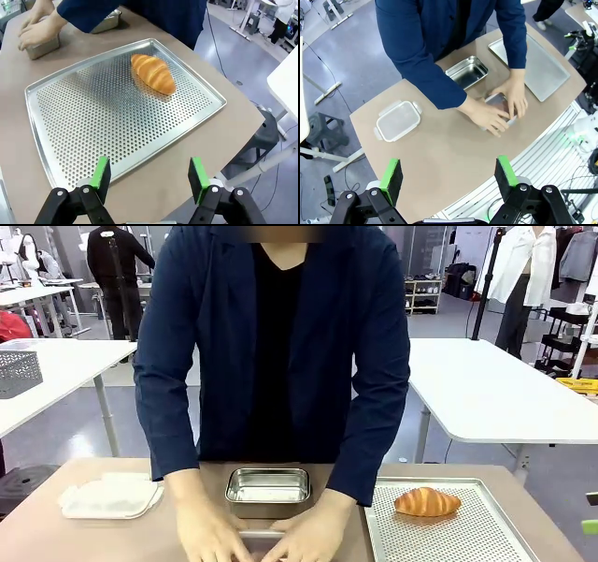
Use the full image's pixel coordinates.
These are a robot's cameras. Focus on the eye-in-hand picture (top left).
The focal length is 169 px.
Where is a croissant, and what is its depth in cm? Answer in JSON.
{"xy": [153, 72], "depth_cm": 35.8}
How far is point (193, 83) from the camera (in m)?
0.411
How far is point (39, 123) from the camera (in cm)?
30.5
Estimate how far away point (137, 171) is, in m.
0.277
